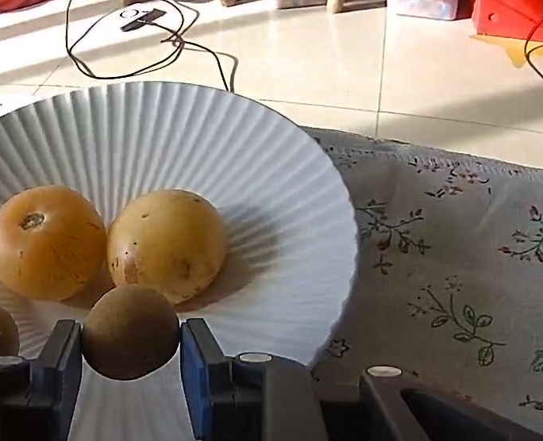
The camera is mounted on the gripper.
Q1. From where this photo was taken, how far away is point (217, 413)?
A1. Maybe 0.102 m.

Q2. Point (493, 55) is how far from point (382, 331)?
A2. Best guess: 0.899 m.

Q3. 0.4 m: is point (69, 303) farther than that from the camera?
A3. no

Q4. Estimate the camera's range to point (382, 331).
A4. 0.231 m or so.

